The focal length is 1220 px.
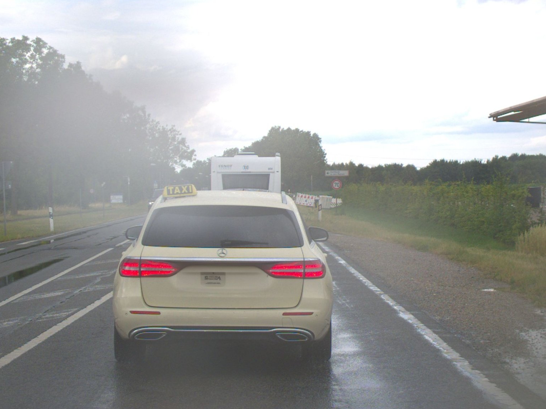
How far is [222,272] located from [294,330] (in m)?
0.70

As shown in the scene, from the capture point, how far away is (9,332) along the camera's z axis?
501 inches

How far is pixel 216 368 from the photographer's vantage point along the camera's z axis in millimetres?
9740

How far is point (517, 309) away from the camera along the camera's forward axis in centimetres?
1601

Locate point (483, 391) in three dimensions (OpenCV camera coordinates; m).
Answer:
(1.56, 1.38, 9.11)

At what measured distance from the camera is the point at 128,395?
9.25 meters

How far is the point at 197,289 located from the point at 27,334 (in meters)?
3.77

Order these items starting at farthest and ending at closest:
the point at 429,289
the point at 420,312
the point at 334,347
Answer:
the point at 429,289, the point at 420,312, the point at 334,347

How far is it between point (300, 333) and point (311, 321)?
124 millimetres

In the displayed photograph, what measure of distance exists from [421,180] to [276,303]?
51.6m

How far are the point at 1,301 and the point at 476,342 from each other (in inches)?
279

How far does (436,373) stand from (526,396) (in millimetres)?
1149

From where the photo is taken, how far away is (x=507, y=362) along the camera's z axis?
36.4 ft

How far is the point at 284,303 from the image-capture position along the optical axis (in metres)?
9.35

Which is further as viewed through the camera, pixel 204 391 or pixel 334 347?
pixel 334 347

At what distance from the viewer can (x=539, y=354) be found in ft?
38.0

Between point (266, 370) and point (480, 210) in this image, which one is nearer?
point (266, 370)

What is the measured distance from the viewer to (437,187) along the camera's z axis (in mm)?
53399

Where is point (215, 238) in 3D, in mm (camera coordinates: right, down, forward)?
(-444, 263, 9414)

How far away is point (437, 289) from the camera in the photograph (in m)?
19.2

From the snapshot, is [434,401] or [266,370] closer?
[434,401]

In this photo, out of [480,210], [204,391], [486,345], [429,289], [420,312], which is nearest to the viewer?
[204,391]

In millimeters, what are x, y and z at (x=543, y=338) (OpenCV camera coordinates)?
(2776, 1368, 12593)
